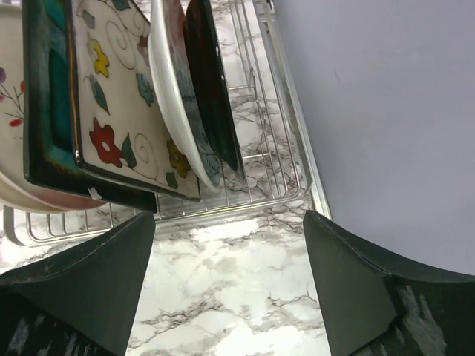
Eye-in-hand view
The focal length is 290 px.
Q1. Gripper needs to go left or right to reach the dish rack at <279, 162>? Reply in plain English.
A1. In this image, the dish rack sits on the gripper's right.

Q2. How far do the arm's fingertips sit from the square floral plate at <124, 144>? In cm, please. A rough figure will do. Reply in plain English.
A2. The gap between the jaw tips and the square floral plate at <124, 144> is about 12 cm.

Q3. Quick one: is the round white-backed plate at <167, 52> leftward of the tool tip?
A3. Yep

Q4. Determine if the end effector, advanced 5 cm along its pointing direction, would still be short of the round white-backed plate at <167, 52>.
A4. Yep

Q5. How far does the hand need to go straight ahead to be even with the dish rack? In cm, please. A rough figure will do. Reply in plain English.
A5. The forward distance from the fingertips along the gripper's axis to the dish rack is 21 cm.

